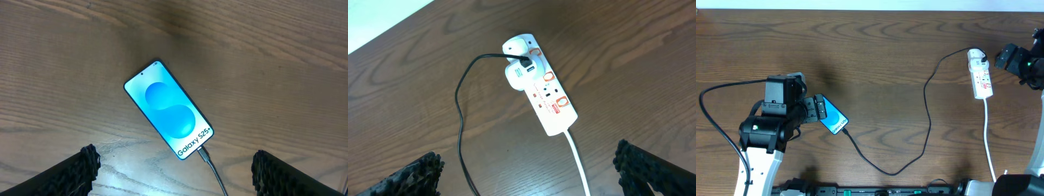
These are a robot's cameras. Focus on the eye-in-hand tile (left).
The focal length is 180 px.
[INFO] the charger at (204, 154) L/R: right
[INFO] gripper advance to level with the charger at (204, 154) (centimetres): 15.6
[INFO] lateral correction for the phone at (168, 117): left
